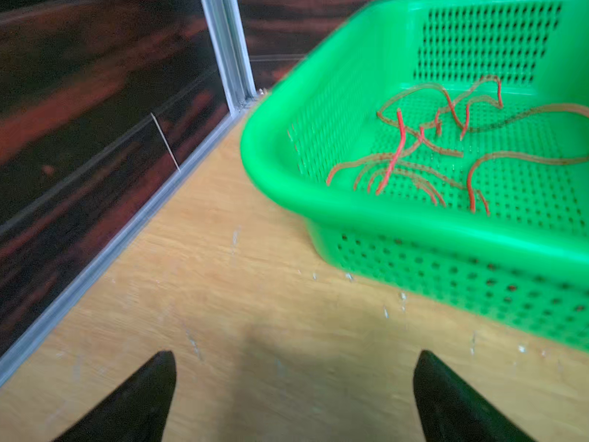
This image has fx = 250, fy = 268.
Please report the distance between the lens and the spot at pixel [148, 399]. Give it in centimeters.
7.7 cm

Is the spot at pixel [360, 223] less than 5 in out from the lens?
Yes

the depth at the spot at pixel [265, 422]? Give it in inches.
5.2 in

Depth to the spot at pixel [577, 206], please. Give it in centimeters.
18.8 cm

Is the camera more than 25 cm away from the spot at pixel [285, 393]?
No

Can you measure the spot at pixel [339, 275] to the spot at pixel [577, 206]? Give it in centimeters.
18.5 cm

